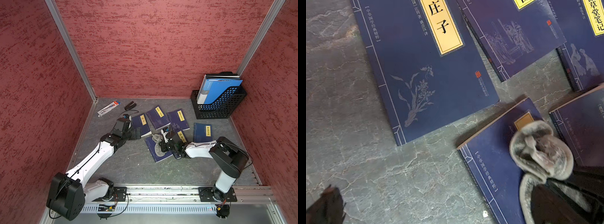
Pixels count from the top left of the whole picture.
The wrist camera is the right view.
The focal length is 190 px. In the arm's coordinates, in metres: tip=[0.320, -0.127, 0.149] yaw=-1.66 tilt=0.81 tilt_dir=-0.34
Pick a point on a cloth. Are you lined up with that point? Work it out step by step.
Cloth: pixel (540, 151)
Going straight down, the gripper lands at: (406, 170)
Error right in the picture ~ 0.154 m
Error up in the picture ~ 0.020 m
Picture right, in the arm's axes = (cos(yaw), sin(yaw)) = (cos(-1.66), sin(-1.66)) = (-0.089, -0.996)
Picture up, in the arm's axes = (-sin(yaw), cos(yaw)) = (0.996, -0.089)
Move = error right * picture right + error up * picture up = 0.154 * (-0.089, -0.996) + 0.020 * (0.996, -0.089) = (0.006, -0.155) m
Goal = tip + move = (0.320, -0.127) + (0.006, -0.155) = (0.326, -0.282) m
Distance to move = sqrt(0.006**2 + (-0.155)**2) = 0.155 m
Lined up (within 0.02 m)? 0.155 >= 0.02, so no
